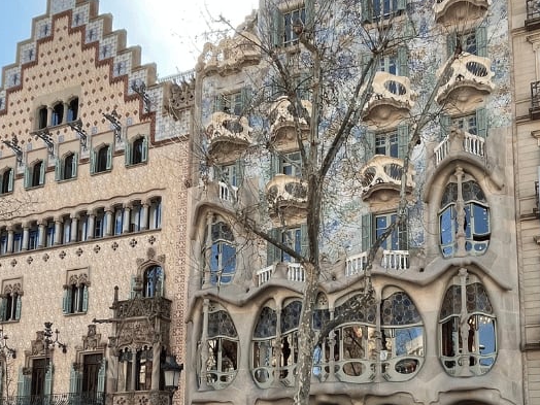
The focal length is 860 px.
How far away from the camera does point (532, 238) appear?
26.8 m

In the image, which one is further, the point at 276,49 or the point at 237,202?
the point at 237,202

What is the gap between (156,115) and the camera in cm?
3739

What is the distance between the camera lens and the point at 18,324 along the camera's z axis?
3886 cm

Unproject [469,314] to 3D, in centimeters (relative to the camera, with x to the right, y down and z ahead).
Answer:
(629, 355, 2667)

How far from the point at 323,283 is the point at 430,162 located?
568cm

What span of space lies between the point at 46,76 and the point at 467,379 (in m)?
25.2

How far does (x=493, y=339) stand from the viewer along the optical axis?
26613mm

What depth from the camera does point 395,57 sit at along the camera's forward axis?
31.8m

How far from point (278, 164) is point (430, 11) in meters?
8.13

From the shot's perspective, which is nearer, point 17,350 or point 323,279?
point 323,279

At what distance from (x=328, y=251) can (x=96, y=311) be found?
10.8 m

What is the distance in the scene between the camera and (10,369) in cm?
3836

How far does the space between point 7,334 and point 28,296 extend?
1.87 metres

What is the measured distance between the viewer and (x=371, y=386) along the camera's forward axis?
27.9m

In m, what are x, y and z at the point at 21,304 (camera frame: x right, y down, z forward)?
(-10.85, 4.50, 39.23)

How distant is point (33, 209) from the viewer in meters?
40.2

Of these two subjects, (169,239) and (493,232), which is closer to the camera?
(493,232)

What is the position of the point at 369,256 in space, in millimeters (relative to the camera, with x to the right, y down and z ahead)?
(1884, 1016, 16214)

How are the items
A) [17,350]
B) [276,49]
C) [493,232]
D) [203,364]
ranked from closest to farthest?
1. [276,49]
2. [493,232]
3. [203,364]
4. [17,350]

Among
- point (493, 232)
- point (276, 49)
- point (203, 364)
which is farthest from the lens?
point (203, 364)

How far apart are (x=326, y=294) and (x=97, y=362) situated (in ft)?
36.7

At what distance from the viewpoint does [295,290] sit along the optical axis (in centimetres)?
3049
